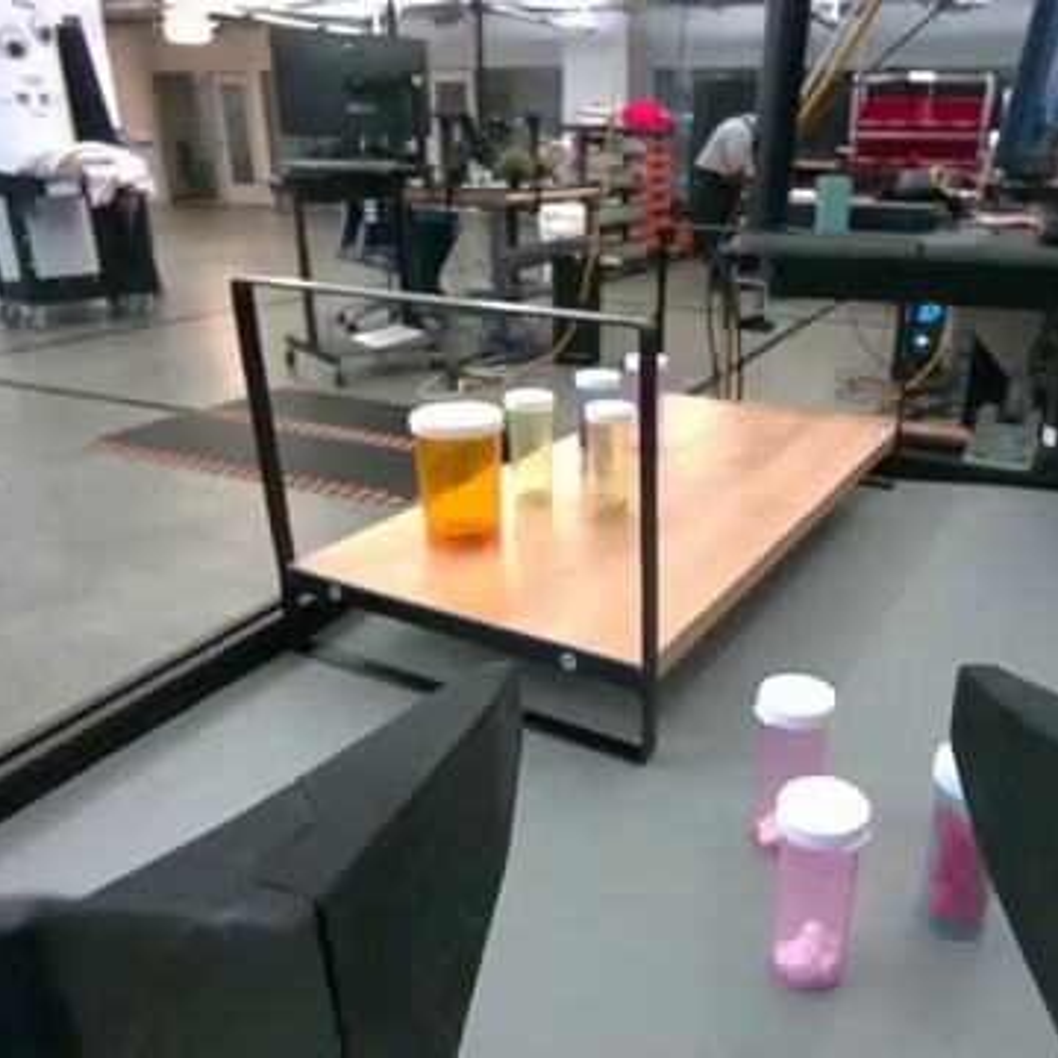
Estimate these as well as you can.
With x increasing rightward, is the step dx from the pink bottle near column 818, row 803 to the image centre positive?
no
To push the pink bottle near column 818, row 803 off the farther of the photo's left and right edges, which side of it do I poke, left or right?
right
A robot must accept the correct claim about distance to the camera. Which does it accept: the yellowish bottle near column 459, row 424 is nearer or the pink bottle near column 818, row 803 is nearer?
the pink bottle is nearer
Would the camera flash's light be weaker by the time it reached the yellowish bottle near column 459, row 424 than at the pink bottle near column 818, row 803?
yes
